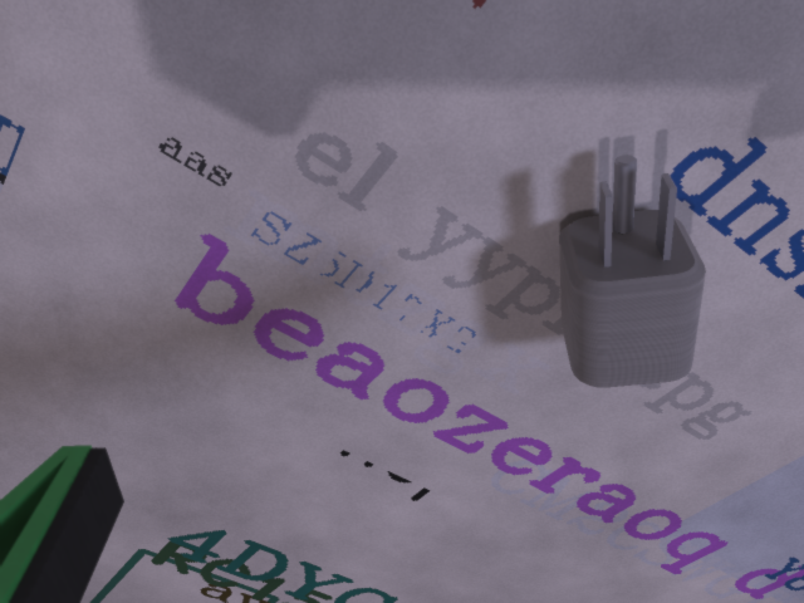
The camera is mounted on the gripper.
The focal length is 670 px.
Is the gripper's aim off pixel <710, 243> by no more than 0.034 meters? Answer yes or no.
no

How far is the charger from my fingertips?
About 0.075 meters.

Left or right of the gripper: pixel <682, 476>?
Confirmed: right.

